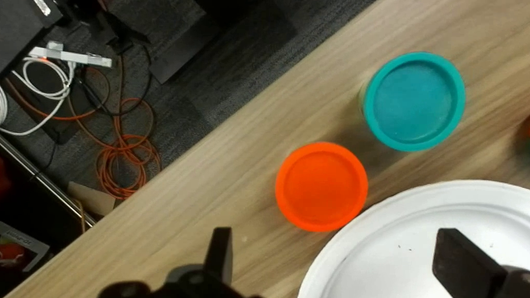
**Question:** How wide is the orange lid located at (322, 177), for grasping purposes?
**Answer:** 5.1 centimetres

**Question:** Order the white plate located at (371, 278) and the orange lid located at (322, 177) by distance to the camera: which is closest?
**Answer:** The nearer one is the orange lid.

